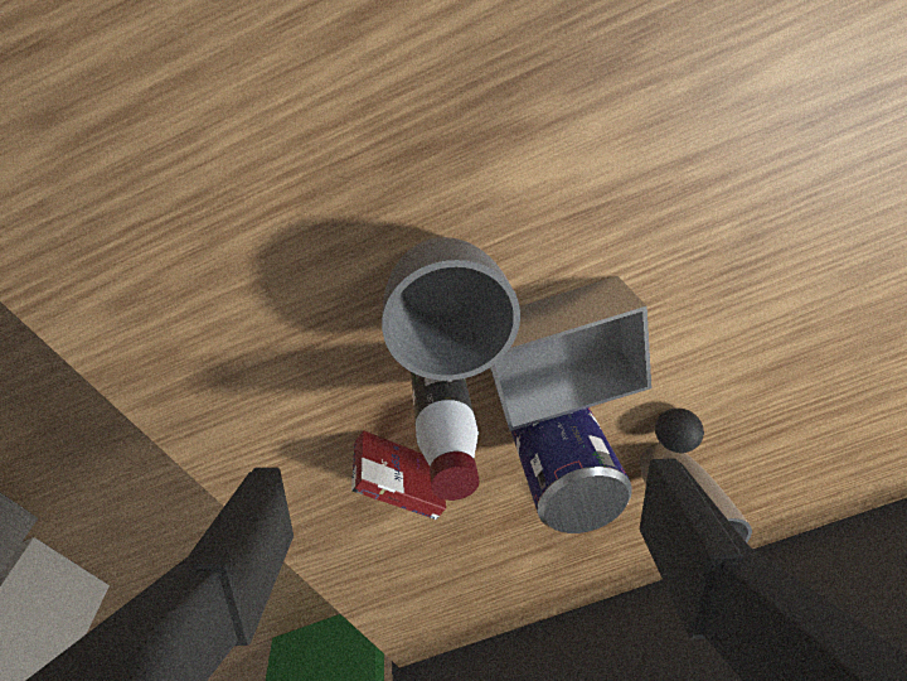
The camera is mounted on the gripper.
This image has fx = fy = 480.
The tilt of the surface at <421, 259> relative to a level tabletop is 88°.
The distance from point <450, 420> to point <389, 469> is 0.133m.
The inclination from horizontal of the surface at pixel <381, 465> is 90°.
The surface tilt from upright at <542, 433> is 0°.
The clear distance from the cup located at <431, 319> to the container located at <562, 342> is 0.006m.
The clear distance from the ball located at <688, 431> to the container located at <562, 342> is 0.079m.
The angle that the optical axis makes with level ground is 56°.
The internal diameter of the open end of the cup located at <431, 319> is 0.079m.
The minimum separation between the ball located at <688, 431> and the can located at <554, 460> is 0.072m.
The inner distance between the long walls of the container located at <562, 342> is 0.074m.
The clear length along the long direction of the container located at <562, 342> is 0.113m.
